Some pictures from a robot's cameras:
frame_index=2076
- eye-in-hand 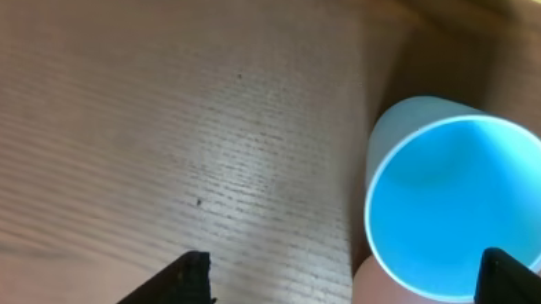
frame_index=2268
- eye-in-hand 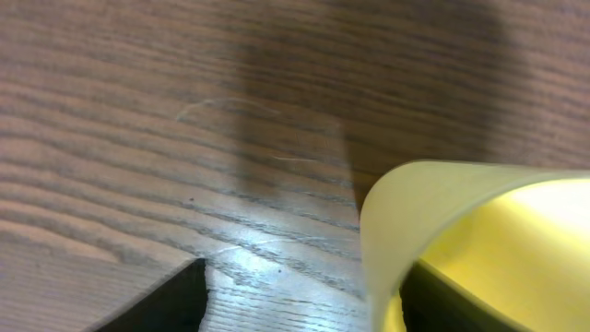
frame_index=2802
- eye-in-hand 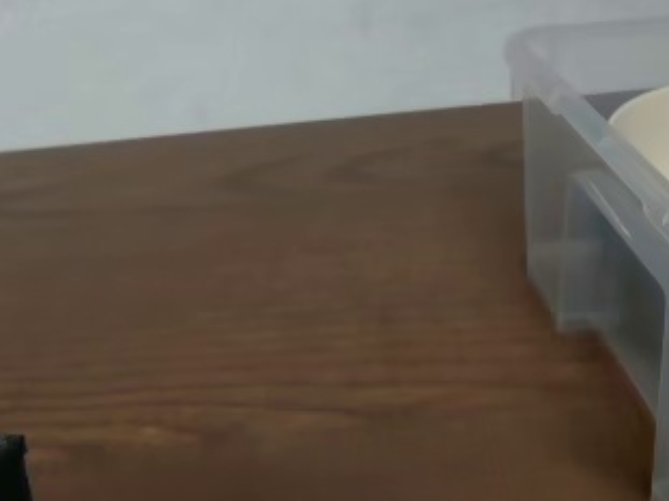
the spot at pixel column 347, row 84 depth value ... 60.6 cm
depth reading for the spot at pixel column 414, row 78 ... 60.6 cm
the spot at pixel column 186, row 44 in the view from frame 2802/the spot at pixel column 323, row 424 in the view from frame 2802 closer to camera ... The spot at pixel column 323, row 424 in the view from frame 2802
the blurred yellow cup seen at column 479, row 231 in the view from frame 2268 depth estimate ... 14.0 cm
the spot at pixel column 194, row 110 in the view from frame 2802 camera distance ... 60.8 cm
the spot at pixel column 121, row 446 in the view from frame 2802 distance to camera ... 32.5 cm
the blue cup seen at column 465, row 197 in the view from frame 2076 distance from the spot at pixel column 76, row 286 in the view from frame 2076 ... 23.2 cm
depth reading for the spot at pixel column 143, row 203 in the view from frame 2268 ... 15.1 cm
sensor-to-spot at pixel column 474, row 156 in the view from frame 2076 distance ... 22.6 cm
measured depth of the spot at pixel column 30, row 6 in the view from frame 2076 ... 24.1 cm
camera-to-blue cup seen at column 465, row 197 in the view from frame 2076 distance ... 21.9 cm
